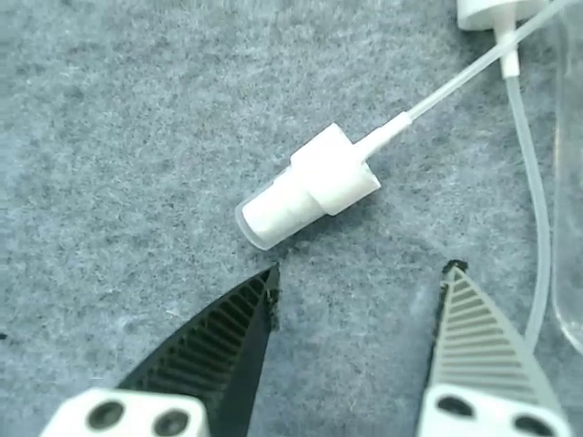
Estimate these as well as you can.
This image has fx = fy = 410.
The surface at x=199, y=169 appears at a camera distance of 13.8 centimeters.
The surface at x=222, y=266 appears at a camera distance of 13.8 centimeters.
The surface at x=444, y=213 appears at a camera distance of 12.7 centimeters.
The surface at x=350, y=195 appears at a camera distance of 11.2 centimeters.
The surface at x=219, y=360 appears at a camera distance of 9.6 centimeters.
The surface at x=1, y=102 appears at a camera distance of 14.8 centimeters.
